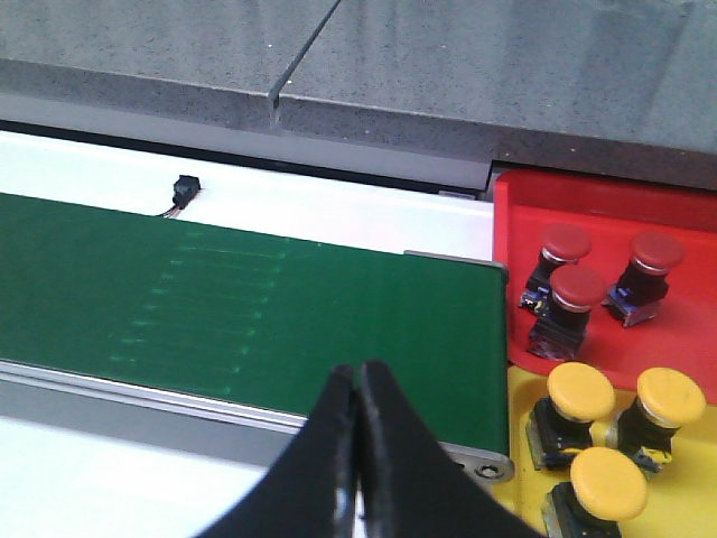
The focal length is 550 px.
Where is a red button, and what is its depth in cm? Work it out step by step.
Position in the image: (566, 241)
Opposite edges: (542, 241), (590, 241)
Apparent size = 590 - 542 = 48 px
Real size ≈ 3.6 cm
Depth = focal length · real size / apparent size = 550 · 3.6 / 48 = 41.2 cm
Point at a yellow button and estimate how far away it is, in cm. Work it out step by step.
Position in the image: (608, 482)
Opposite edges: (573, 484), (645, 484)
Apparent size = 645 - 573 = 72 px
Real size ≈ 3.7 cm
Depth = focal length · real size / apparent size = 550 · 3.7 / 72 = 28.3 cm
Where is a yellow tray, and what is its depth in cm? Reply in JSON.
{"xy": [680, 509], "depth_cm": 35.0}
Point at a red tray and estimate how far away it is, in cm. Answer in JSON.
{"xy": [613, 210], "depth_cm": 55.9}
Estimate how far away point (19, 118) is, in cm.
64.8
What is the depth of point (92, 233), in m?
0.425
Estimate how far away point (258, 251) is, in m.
0.415
